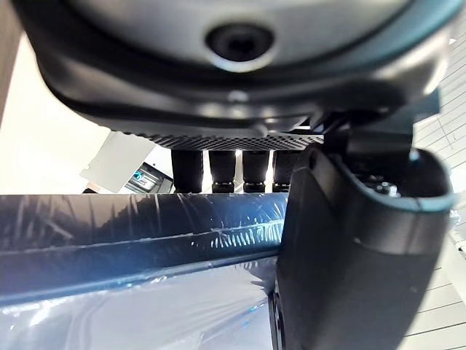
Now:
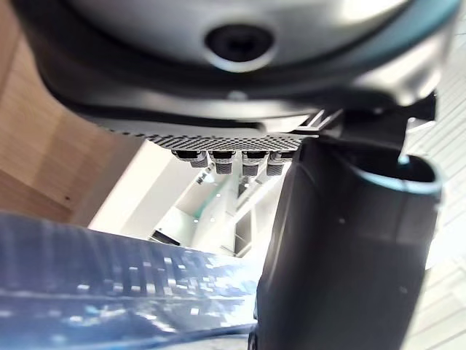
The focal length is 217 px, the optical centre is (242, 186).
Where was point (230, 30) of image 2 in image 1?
on the gripper
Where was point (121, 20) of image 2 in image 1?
on the gripper
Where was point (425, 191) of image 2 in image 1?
moved
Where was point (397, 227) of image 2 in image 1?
moved
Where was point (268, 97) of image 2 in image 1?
moved
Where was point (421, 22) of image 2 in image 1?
on the gripper
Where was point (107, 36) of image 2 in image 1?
on the gripper
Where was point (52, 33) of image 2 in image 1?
on the gripper
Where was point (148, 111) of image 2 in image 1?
on the gripper
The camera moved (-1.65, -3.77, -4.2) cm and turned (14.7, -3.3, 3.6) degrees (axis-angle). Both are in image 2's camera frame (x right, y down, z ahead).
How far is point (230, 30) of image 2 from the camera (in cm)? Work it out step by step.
Same point in image 1: it moves with the camera, so can't triangulate
Estimated depth: about 4.0 cm
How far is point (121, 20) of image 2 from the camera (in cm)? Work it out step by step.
Same point in image 1: it moves with the camera, so can't triangulate
Estimated depth: about 3.8 cm
